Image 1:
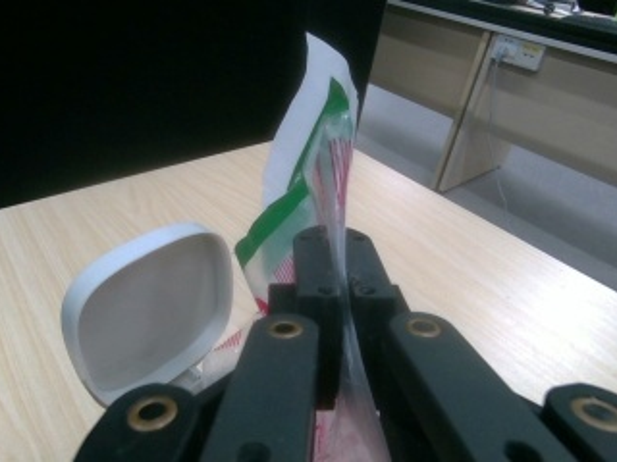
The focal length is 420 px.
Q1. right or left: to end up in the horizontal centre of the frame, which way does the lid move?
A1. right

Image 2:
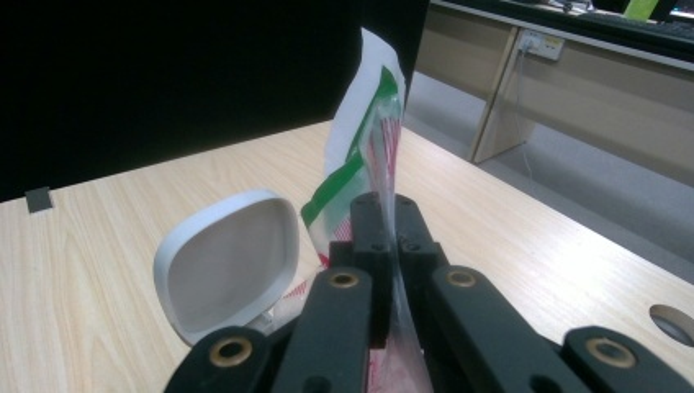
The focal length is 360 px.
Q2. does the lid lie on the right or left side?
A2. left

